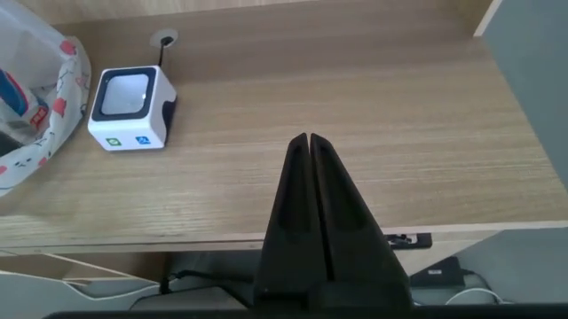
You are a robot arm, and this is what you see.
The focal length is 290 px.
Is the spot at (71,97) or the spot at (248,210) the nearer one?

The spot at (248,210).

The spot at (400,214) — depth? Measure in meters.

0.363 m.

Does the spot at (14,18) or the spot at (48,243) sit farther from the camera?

The spot at (14,18).

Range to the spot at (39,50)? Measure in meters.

0.486 m.

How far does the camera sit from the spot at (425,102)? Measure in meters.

0.446 m.

